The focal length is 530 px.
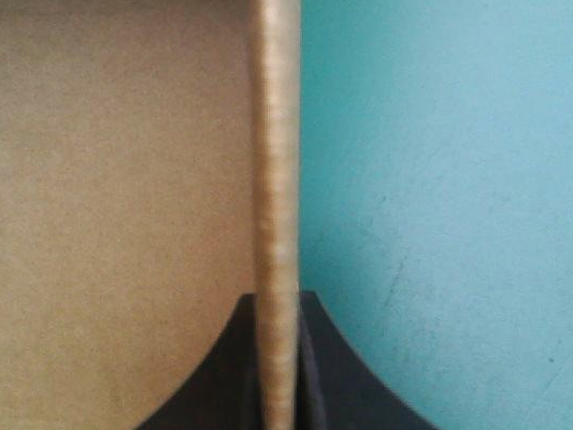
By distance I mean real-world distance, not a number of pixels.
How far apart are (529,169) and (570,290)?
0.218 ft

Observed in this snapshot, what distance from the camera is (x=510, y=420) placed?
0.259m

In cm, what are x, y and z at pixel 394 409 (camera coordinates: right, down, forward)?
(1.5, 2.7, 7.7)

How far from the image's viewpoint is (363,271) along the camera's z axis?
0.962 ft

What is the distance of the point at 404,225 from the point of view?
0.975ft

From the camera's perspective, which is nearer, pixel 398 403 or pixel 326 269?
pixel 398 403

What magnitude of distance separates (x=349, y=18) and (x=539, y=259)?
0.185 metres

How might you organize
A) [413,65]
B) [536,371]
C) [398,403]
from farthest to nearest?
[413,65] > [536,371] > [398,403]

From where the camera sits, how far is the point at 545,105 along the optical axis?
302 millimetres

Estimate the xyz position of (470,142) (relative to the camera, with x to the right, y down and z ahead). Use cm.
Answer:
(10.4, -4.1, 30.4)

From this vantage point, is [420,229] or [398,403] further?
[420,229]

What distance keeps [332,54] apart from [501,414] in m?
0.223

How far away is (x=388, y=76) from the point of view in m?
0.325

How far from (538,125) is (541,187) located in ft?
0.120

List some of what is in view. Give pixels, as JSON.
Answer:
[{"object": "cover", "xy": [276, 206]}]

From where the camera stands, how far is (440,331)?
277 millimetres

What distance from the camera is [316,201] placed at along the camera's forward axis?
31.1 centimetres

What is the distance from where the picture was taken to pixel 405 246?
294mm
